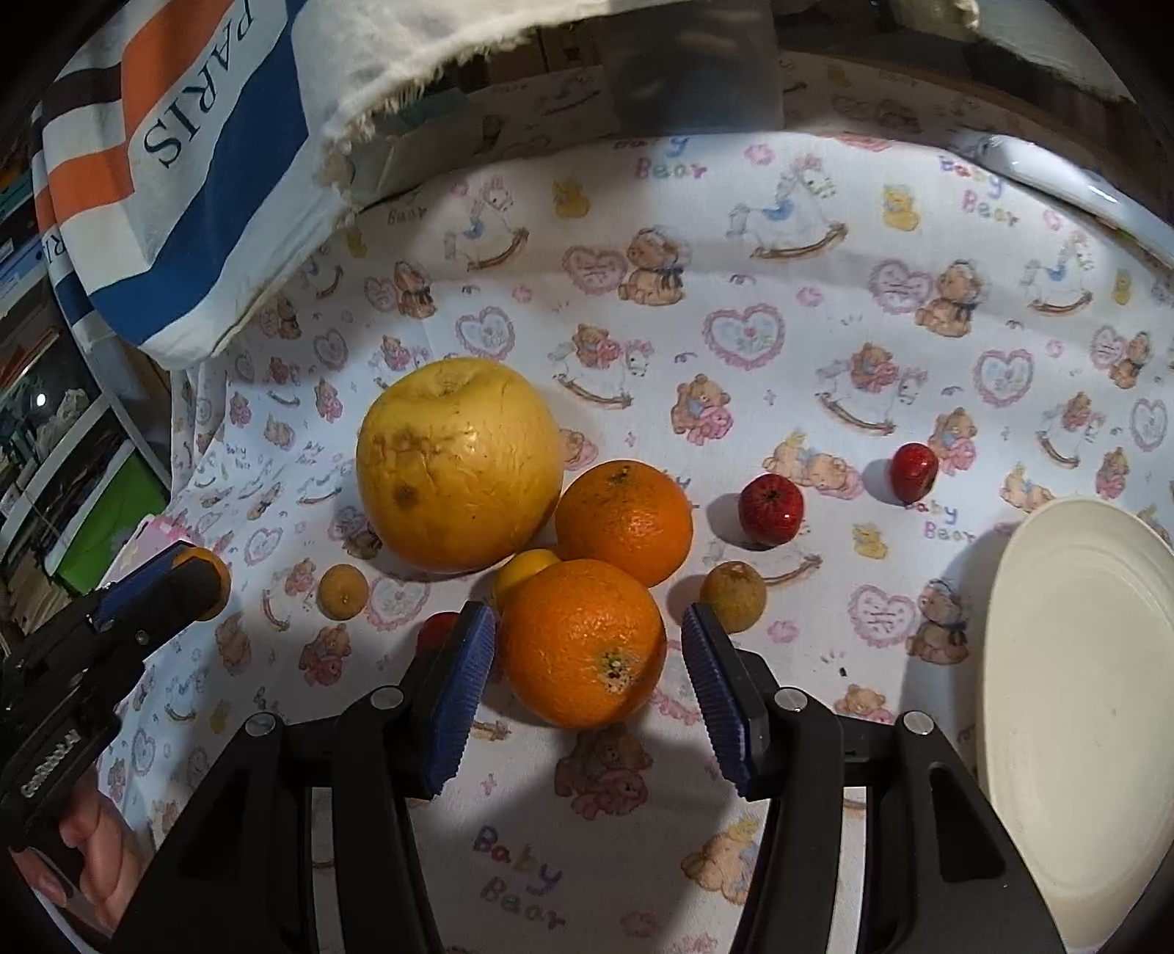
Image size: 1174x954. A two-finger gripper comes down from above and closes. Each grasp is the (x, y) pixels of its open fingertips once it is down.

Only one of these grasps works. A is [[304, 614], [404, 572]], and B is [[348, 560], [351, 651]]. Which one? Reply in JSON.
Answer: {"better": "B", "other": "blocked"}

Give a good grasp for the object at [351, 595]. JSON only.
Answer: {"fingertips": [[350, 556], [355, 654]]}

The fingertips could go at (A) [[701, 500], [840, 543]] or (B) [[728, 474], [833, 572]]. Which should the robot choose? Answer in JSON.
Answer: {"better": "A", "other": "blocked"}

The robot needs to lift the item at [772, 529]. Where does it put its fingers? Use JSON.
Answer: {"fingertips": [[711, 513], [825, 532]]}

